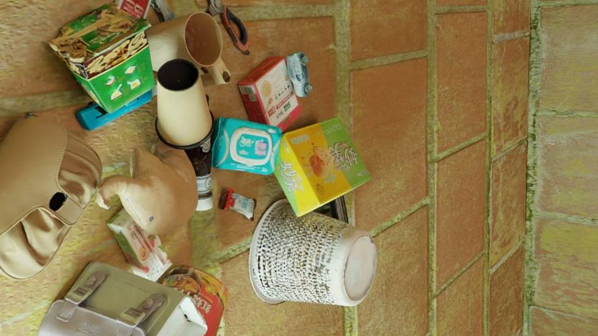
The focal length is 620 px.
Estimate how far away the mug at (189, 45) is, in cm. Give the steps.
Opposite edges: (149, 48), (222, 48)
Real span ≈ 11.5 cm
Span in the image = 222 - 149 = 73 px
Distance from the camera = focal length * real span / span in the image = 620 * 11.5 / 73 = 97.7 cm
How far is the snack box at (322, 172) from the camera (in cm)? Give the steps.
Opposite edges: (279, 183), (354, 144)
Real span ≈ 17.5 cm
Span in the image = sqrt((354 - 279)^2 + (183 - 144)^2) = 85 px
Distance from the camera = focal length * real span / span in the image = 620 * 17.5 / 85 = 127.6 cm
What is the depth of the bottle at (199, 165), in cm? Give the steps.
Opposite edges: (201, 141), (202, 211)
Real span ≈ 12.0 cm
Span in the image = sqrt((202 - 201)^2 + (211 - 141)^2) = 70 px
Distance from the camera = focal length * real span / span in the image = 620 * 12.0 / 70 = 106.3 cm
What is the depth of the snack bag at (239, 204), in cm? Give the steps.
Opposite edges: (220, 196), (254, 210)
Real span ≈ 7.0 cm
Span in the image = sqrt((254 - 220)^2 + (210 - 196)^2) = 37 px
Distance from the camera = focal length * real span / span in the image = 620 * 7.0 / 37 = 117.3 cm
